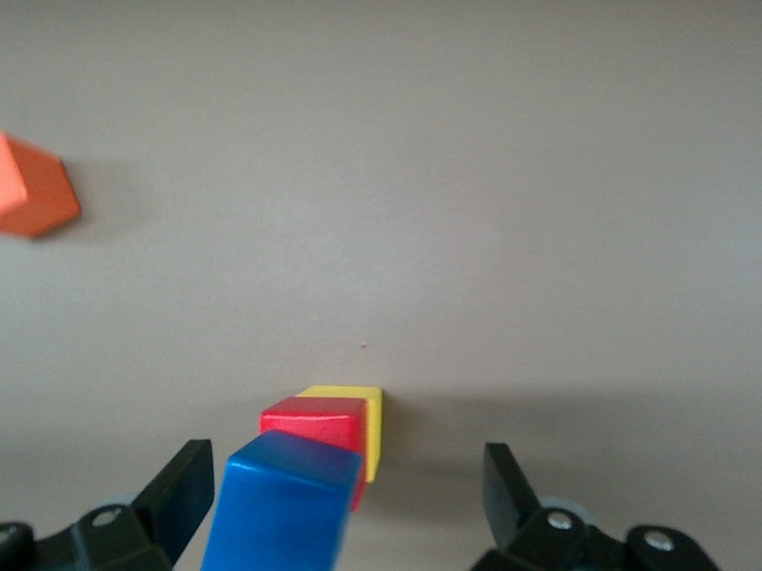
Which way is the orange-red cube at pixel column 35, row 188 from the fingertips, left or right, and how far?
Options: right: 22.7 cm | left: 22.7 cm
Answer: left: 22.7 cm
What's the lateral misalignment of the red block at pixel column 311, row 425 relative to the jaws?
Options: left: 2.4 cm | right: 2.4 cm
Answer: left: 2.4 cm
how much to nudge the hand left or right for the blue block at pixel column 286, row 506
Options: left: 2.7 cm | right: 2.7 cm
Answer: left: 2.7 cm
Up-down offset from the TCP line to the blue block at pixel column 286, row 506, per the wrist camera?
Options: down: 2.5 cm | up: 2.5 cm
Answer: down: 2.5 cm
